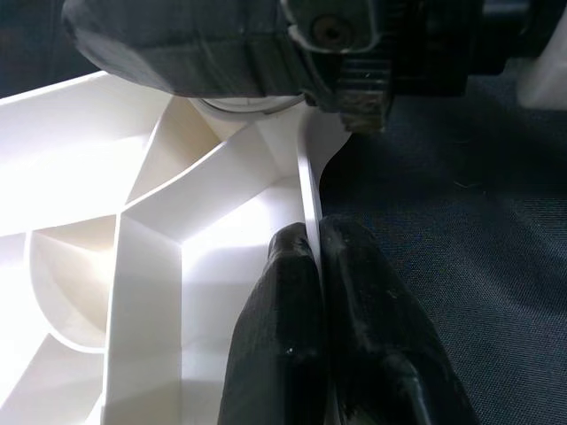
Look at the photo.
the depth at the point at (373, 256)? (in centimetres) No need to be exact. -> 7cm
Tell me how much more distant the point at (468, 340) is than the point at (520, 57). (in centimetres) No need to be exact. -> 4cm
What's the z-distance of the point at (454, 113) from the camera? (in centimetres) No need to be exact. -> 14cm
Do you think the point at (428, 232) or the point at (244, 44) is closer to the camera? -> the point at (244, 44)
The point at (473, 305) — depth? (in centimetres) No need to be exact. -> 11cm
